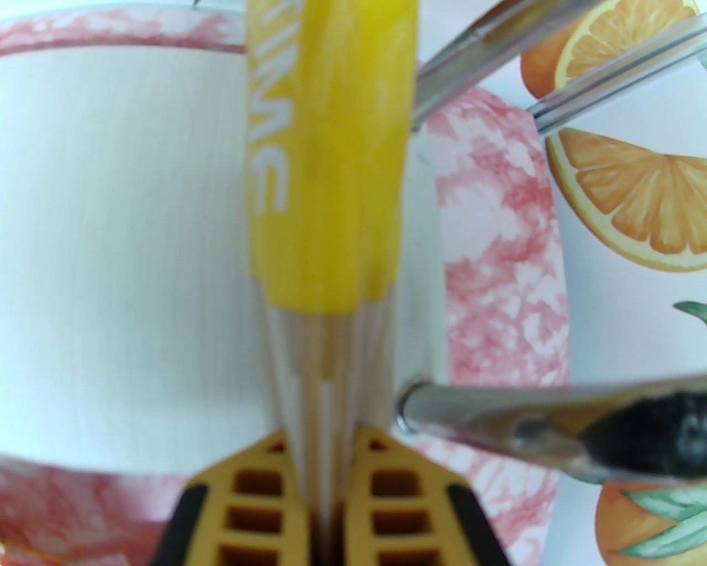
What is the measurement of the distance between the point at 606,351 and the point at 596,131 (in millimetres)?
268

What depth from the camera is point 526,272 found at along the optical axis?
0.319 metres

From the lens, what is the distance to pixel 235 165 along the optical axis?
15.4cm

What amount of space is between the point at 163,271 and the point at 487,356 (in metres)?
0.256

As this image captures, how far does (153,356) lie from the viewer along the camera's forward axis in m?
0.128

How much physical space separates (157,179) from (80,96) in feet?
0.211

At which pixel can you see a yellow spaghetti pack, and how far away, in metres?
(331, 166), 0.054 metres

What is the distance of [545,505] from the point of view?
300 mm

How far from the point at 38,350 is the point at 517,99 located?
504 mm

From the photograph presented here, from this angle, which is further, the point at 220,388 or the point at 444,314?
the point at 444,314

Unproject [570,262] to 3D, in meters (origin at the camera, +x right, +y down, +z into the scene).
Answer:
(0.301, -0.007, 0.388)

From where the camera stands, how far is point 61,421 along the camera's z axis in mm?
105

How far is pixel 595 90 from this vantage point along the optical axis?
0.306m

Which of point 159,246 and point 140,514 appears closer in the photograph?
point 159,246

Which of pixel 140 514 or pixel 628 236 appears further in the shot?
pixel 628 236

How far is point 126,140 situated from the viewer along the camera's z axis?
0.135 metres

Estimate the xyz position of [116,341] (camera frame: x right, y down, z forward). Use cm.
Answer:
(-8.3, 2.8, 12.3)

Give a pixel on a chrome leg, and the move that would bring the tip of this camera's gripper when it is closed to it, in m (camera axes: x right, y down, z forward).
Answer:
(498, 420), offset (0.057, 0.005, 0.022)

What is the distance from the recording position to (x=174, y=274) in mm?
137
